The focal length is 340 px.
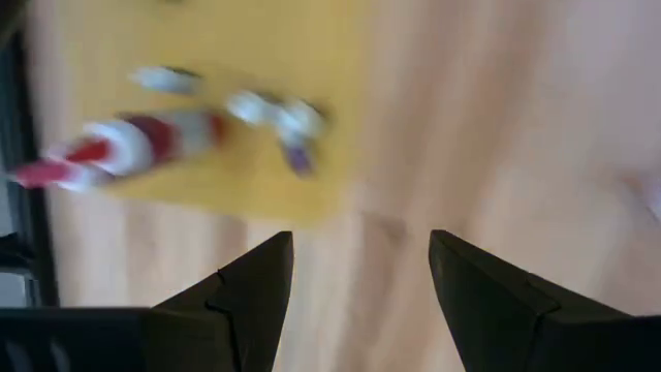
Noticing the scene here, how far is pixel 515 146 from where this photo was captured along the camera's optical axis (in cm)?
21.8

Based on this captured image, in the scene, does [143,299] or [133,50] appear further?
[143,299]

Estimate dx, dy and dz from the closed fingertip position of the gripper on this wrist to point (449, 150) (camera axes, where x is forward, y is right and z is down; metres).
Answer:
(0.119, 0.070, -0.046)

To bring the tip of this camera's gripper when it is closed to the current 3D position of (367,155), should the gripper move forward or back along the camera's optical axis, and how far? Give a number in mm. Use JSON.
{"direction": "forward", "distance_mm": 134}

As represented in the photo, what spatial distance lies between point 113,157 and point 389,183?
17.6 centimetres

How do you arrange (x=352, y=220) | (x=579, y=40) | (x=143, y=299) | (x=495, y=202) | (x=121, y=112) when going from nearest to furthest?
1. (x=579, y=40)
2. (x=495, y=202)
3. (x=352, y=220)
4. (x=121, y=112)
5. (x=143, y=299)

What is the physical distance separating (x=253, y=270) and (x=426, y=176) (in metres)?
0.185

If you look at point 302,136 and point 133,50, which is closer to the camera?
point 302,136

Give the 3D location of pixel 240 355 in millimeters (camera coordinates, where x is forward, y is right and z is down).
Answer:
(65, -18, 32)

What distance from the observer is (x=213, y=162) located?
27.7 cm

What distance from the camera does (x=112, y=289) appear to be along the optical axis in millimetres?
355

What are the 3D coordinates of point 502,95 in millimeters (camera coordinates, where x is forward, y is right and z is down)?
(211, 108, -60)

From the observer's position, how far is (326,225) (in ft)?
0.883

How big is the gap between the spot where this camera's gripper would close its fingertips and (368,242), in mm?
157

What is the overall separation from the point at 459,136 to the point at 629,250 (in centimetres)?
13.5

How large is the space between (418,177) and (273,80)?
12.7 centimetres

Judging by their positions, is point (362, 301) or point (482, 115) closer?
point (482, 115)

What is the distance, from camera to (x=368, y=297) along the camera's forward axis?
279 millimetres

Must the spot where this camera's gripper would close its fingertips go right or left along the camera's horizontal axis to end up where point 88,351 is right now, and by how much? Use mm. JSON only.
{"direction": "left", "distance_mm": 37}

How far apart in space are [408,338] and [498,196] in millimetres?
140

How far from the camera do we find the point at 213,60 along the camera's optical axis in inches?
9.89

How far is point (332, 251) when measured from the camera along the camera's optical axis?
0.275 meters

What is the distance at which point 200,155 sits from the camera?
279 mm

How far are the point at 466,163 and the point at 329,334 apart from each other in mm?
189

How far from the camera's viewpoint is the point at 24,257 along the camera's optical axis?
0.342m

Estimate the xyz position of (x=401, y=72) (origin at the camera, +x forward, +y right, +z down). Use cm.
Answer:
(22.2, 4.5, -7.7)

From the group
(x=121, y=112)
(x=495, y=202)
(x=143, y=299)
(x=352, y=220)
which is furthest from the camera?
(x=143, y=299)
